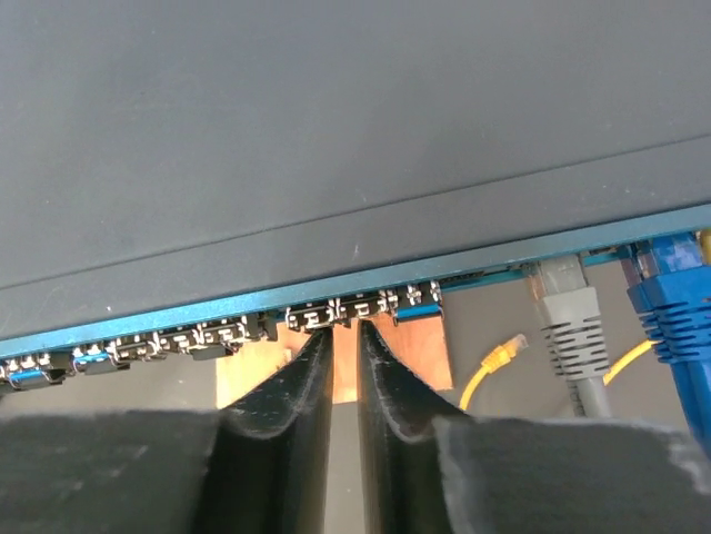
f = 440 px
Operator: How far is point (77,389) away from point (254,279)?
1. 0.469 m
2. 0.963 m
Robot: 1. 0.469 m
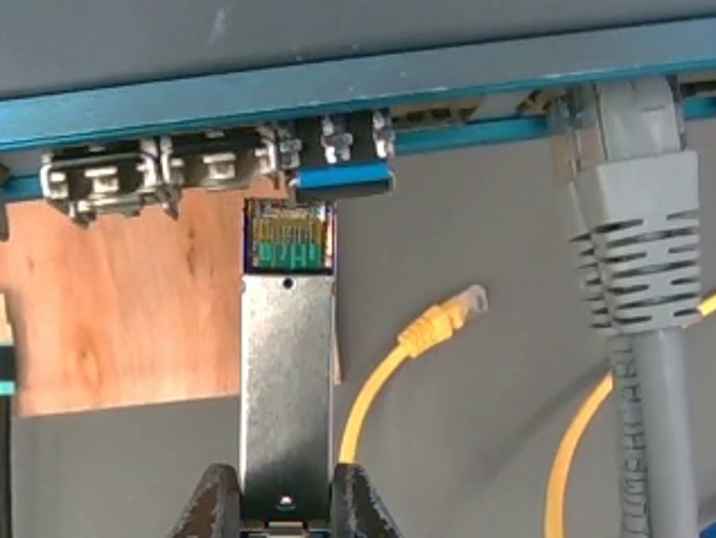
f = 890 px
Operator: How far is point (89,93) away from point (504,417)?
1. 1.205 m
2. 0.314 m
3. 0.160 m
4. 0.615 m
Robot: 2. 0.314 m
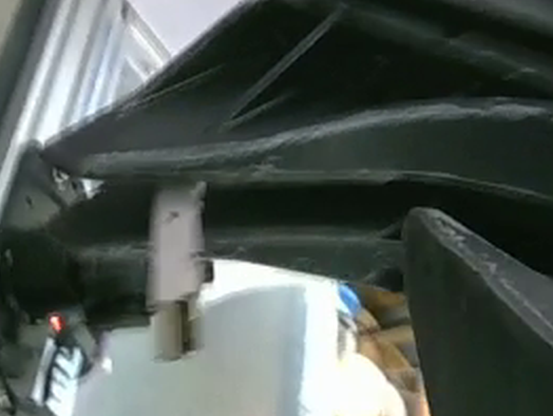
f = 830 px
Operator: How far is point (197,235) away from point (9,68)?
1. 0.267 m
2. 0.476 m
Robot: 2. 0.476 m
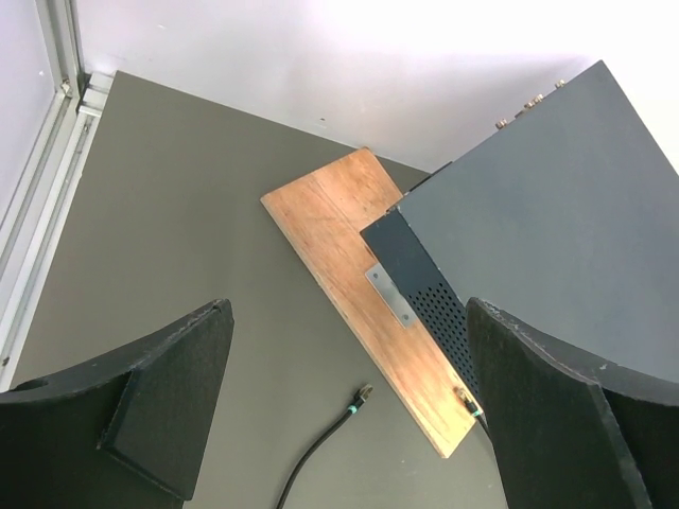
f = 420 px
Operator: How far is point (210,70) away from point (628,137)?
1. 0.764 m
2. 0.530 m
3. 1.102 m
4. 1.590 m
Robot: 2. 0.530 m
